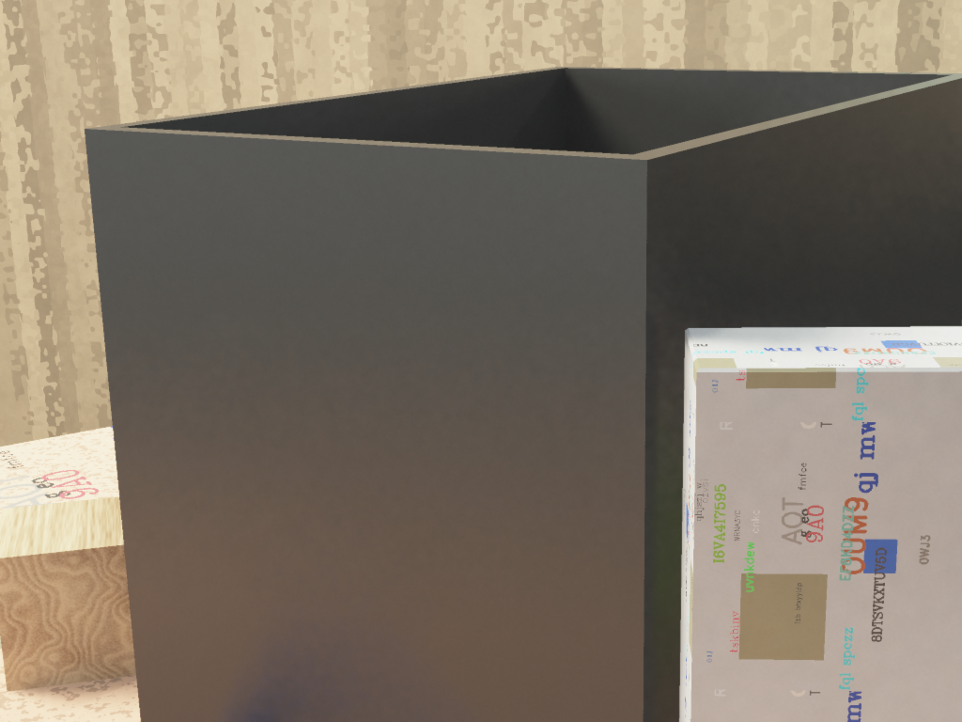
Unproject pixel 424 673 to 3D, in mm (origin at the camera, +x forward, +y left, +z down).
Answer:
(431, 17, 94)

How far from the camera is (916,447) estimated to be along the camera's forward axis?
13.11 inches

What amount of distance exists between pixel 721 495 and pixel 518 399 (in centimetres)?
7.1

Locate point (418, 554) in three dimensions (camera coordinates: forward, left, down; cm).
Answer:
(42.1, 1.8, 5.7)

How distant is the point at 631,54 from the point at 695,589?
2635 millimetres

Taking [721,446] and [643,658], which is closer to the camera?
[721,446]

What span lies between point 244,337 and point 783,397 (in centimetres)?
17.9

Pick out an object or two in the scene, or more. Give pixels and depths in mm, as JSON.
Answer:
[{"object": "block", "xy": [64, 594], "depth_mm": 552}]

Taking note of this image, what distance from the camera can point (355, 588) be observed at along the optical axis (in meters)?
0.44

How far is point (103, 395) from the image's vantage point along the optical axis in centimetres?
331.2

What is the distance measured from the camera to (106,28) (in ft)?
10.10

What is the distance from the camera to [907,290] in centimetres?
54.6

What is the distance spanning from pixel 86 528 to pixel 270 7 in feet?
8.45

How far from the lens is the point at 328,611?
447 millimetres

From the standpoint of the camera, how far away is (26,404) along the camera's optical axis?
335.7 cm

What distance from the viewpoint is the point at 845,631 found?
34.6 centimetres

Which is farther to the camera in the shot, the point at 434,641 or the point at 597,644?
the point at 434,641

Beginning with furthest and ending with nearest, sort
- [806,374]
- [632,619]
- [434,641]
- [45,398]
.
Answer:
1. [45,398]
2. [434,641]
3. [632,619]
4. [806,374]
